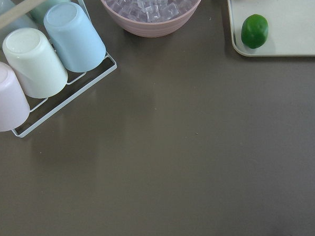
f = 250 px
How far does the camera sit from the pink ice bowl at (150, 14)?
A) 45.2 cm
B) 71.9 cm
A)
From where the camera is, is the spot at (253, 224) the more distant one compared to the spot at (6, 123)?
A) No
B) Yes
B)
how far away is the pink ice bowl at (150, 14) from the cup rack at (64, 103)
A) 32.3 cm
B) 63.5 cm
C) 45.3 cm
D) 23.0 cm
D)
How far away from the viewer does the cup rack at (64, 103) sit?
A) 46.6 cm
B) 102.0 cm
A)
